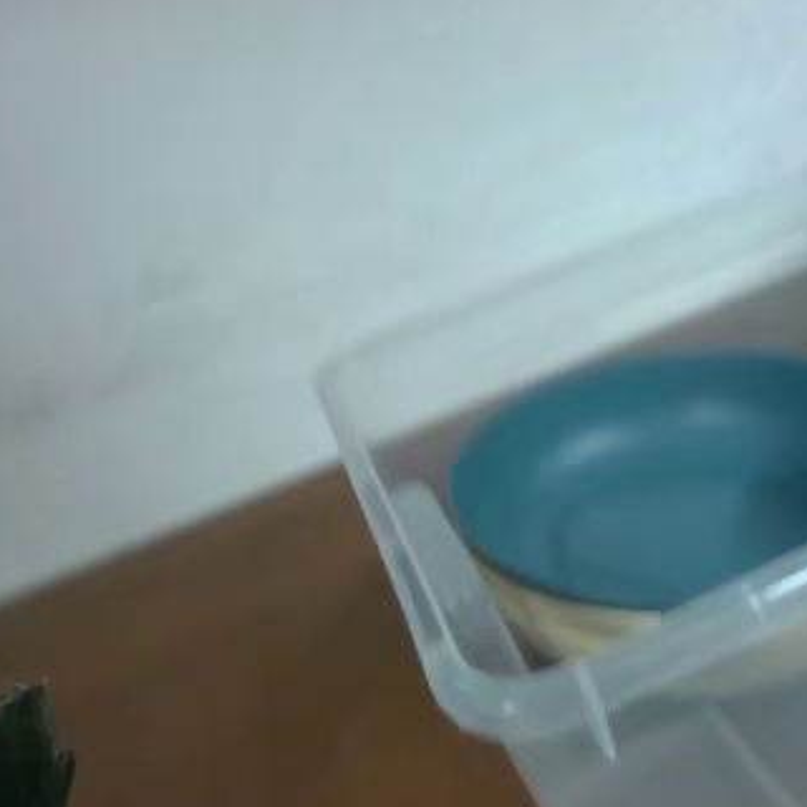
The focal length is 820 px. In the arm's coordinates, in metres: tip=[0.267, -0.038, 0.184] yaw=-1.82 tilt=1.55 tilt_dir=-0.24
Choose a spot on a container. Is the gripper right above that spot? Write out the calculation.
Container: pixel (679, 777)
Going straight down, the gripper lands: below the picture
Gap right in the picture ≈ 0.022 m
Gap up in the picture ≈ 0.140 m
Picture right, in the arm's axes = (cos(yaw), sin(yaw)) = (cos(-1.82), sin(-1.82)) = (-0.247, -0.969)
Picture up, in the arm's axes = (-sin(yaw), cos(yaw)) = (0.969, -0.247)
Move = gap right × picture right + gap up × picture up = 0.022 × (-0.247, -0.969) + 0.140 × (0.969, -0.247) = (0.130, -0.056) m
New position = tip + move = (0.267, -0.038) + (0.130, -0.056) = (0.397, -0.094) m
Distance to move = √(0.130² + (-0.056)²) = 0.142 m
Lined up (within 0.02 m)? 0.142 ≥ 0.02, so no
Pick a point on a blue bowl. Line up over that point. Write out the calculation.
Blue bowl: pixel (669, 467)
Going straight down, the gripper lands: below the picture
Gap right in the picture ≈ 0.059 m
Gap up in the picture ≈ 0.298 m
Picture right, in the arm's axes = (cos(yaw), sin(yaw)) = (cos(-1.82), sin(-1.82)) = (-0.247, -0.969)
Picture up, in the arm's axes = (-sin(yaw), cos(yaw)) = (0.969, -0.247)
Move = gap right × picture right + gap up × picture up = 0.059 × (-0.247, -0.969) + 0.298 × (0.969, -0.247) = (0.274, -0.131) m
New position = tip + move = (0.267, -0.038) + (0.274, -0.131) = (0.541, -0.169) m
Distance to move = √(0.274² + (-0.131)²) = 0.304 m
Lined up before moving (within 0.02 m)? 0.304 ≥ 0.02, so no
